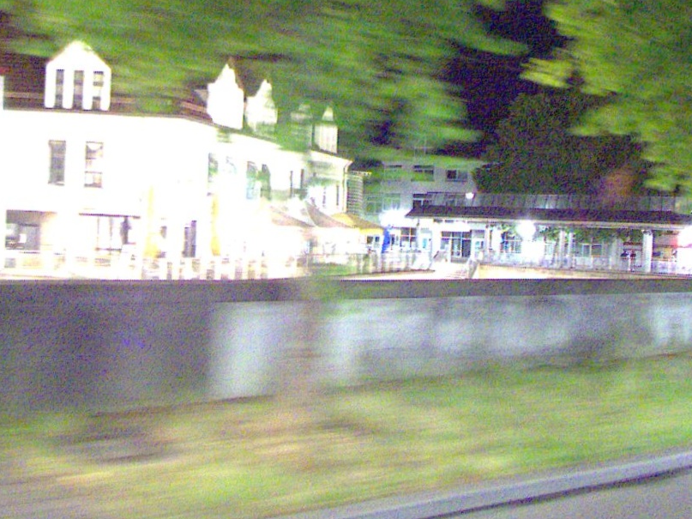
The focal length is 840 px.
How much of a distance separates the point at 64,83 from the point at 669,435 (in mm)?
34123

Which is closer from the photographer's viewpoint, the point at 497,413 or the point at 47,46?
the point at 47,46

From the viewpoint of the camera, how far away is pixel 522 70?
13.6 m

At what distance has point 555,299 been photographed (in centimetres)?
1103

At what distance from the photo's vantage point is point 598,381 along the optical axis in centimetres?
928

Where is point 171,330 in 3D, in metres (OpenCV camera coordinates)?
(-1.46, 0.58, 6.96)

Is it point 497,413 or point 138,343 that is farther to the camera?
point 497,413

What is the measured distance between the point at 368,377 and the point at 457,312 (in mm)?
1586

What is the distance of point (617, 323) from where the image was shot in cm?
1222

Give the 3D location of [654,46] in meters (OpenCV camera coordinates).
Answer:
(3.44, -2.35, 10.54)

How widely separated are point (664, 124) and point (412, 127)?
7921mm

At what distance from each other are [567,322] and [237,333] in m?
5.15

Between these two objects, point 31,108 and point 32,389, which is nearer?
point 32,389

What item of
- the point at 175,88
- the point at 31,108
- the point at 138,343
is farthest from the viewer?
the point at 31,108

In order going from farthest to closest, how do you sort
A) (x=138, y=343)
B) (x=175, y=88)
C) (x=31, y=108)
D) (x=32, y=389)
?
(x=31, y=108) > (x=175, y=88) > (x=138, y=343) > (x=32, y=389)

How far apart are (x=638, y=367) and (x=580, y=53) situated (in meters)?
3.97

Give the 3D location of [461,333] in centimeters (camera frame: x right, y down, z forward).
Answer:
(122, 78, 974)

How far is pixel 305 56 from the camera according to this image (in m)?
6.29

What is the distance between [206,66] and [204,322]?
2074 millimetres

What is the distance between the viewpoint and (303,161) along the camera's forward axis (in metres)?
6.13

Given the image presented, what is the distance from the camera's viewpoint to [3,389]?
6009 millimetres

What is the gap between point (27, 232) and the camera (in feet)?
131

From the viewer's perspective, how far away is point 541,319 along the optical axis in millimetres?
10823
